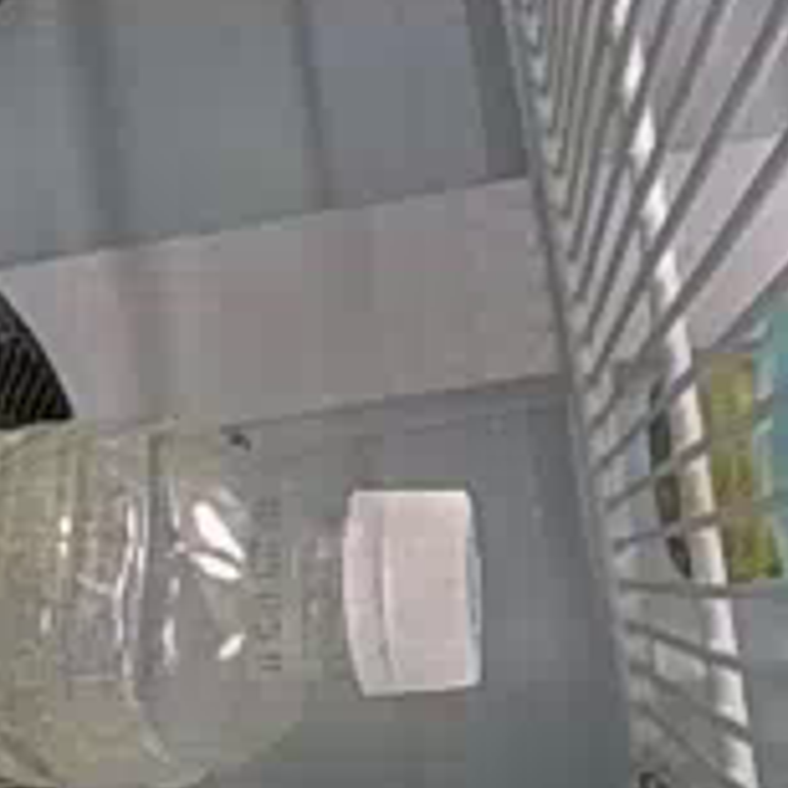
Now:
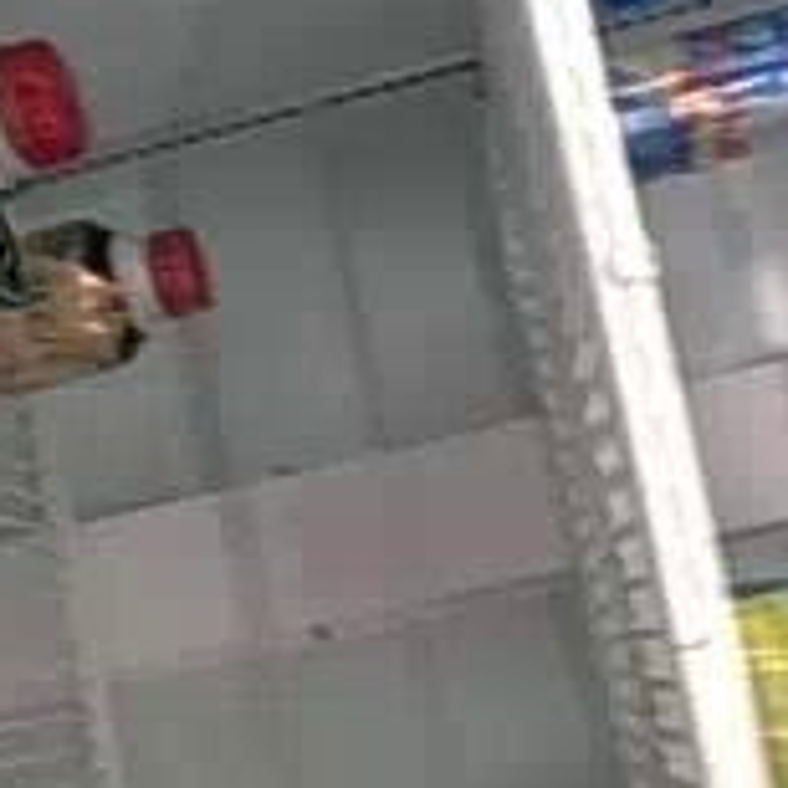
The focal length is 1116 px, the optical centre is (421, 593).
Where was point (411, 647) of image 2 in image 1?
[353, 464]
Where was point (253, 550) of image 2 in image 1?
[157, 325]
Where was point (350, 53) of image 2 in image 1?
out of view
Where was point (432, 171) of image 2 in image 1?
out of view
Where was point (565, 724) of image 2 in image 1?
[538, 570]
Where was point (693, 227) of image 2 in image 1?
out of view
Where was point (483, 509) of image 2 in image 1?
[454, 289]
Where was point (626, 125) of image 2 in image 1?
out of view
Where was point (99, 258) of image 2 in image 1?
out of view
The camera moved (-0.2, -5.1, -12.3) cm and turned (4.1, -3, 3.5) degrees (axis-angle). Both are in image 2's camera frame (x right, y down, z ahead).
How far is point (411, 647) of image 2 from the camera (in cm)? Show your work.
Match in image 1: (353, 464)
Lens distortion: small
Corrected for the turn = (353, 464) rotated by (-4.1, 3, -3.5) degrees = (406, 547)
Disparity in y = 547 - 647 = -100 px
Pixels from centre = 547 - 593 = -46 px
Depth = (focal length × move down - pixels from centre × move ahead) / disparity = (1116 × (-5.1) - (-46) × (-12.3)) / (-100) = (-5691.6 - 565.8) / (-100) = -6257.4 / (-100) = 62.6 cm
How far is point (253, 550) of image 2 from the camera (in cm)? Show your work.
Match in image 1: (157, 325)
Lens distortion: small
Corrected for the turn = (157, 325) rotated by (-4.1, 3, -3.5) degrees = (208, 425)
Disparity in y = 425 - 550 = -125 px
Pixels from centre = 425 - 593 = -168 px
Depth = (focal length × move down - pixels from centre × move ahead) / disparity = (1116 × (-5.1) - (-168) × (-12.3)) / (-125) = (-5691.6 - 2066.4) / (-125) = -7758 / (-125) = 62.1 cm
